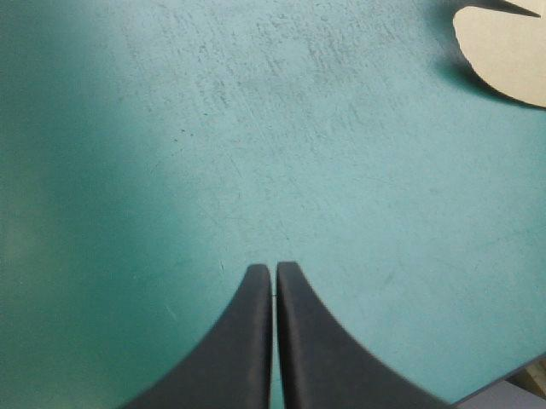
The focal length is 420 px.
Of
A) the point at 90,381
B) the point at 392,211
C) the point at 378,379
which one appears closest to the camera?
the point at 378,379

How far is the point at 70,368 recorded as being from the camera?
0.332 meters

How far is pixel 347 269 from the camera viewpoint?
0.370 metres

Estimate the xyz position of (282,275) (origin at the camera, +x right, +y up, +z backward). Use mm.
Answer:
(3, -24, -108)

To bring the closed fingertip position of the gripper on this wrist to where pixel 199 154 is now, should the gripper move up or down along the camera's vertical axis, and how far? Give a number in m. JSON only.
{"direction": "up", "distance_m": 0.060}

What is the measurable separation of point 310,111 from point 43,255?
0.287 meters

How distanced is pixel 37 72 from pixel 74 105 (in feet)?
0.211

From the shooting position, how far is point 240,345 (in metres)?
0.077

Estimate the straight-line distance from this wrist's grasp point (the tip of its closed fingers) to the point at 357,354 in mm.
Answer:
49

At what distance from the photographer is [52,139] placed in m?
0.424

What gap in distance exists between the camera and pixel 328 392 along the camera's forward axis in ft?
0.200

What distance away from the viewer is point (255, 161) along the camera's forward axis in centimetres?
41.7

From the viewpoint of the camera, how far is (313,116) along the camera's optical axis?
17.44 inches

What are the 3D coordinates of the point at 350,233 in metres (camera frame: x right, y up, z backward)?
(0.073, -0.045, -0.385)

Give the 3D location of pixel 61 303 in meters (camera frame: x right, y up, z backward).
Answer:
(-0.172, -0.100, -0.354)

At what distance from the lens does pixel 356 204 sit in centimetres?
39.8

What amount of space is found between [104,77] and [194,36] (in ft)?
0.366

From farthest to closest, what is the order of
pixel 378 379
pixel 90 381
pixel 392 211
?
pixel 392 211
pixel 90 381
pixel 378 379

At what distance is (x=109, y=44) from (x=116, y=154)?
147mm

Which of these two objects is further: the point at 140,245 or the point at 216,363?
the point at 140,245

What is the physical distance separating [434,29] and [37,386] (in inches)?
20.95

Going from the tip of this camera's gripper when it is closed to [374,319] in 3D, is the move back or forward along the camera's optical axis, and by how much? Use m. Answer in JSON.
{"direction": "forward", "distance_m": 0.232}

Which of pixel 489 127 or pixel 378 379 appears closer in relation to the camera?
pixel 378 379

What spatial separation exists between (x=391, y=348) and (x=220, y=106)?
0.282 m

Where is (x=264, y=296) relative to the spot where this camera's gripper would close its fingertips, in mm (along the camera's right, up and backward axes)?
(-3, 6, 24)

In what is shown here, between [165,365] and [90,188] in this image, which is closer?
[165,365]

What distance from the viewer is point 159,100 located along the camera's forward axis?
44.8cm
